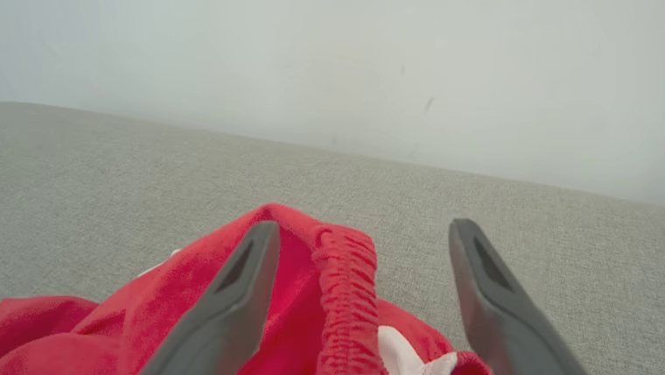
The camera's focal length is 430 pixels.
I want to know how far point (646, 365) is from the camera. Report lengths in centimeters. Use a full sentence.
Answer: The estimated depth of point (646, 365) from the camera is 18.4 centimeters.
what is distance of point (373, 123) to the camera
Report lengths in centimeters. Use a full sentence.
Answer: In camera coordinates, point (373, 123) has a depth of 53.6 centimeters.
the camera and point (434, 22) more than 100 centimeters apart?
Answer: No
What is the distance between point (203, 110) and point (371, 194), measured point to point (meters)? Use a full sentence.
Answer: The estimated distance from point (371, 194) to point (203, 110) is 0.379 meters.
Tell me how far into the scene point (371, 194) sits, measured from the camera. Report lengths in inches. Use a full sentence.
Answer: Point (371, 194) is at a depth of 12.9 inches.
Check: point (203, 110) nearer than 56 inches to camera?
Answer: Yes
